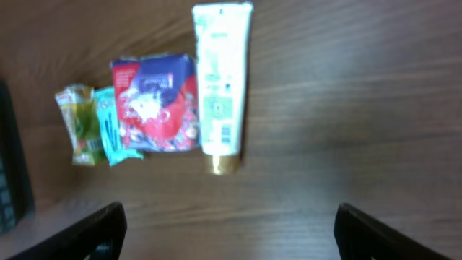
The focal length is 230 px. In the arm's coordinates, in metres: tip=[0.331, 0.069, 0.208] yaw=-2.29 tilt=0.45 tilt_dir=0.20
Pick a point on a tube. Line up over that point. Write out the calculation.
Tube: pixel (221, 18)
Spot straight below the gripper: (291, 130)
Offset right in the picture ≈ -0.089 m
Offset up in the picture ≈ 0.138 m
Picture right, in the arm's axes = (cos(yaw), sin(yaw)) = (cos(-2.29), sin(-2.29)) = (-0.659, -0.752)
Picture up, in the arm's axes = (-sin(yaw), cos(yaw)) = (0.752, -0.659)
Move = offset right * picture right + offset up * picture up = -0.089 * (-0.659, -0.752) + 0.138 * (0.752, -0.659) = (0.162, -0.024) m
Goal = tip + move = (0.331, 0.069) + (0.162, -0.024) = (0.493, 0.045) m
Distance to move = sqrt(0.162^2 + (-0.024)^2) = 0.164 m
Lined up before the move (within 0.02 m)? 0.164 >= 0.02, so no
